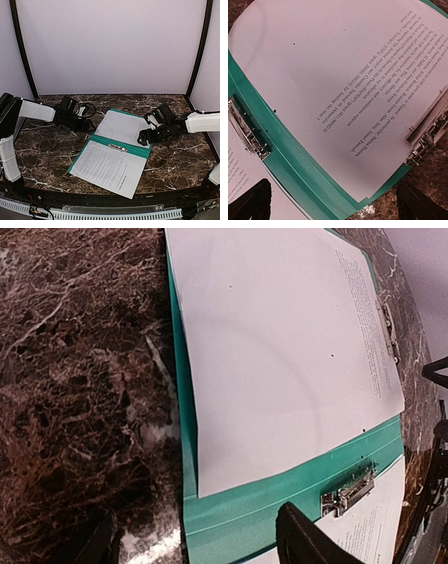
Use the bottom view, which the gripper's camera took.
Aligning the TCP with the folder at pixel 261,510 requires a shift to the right.
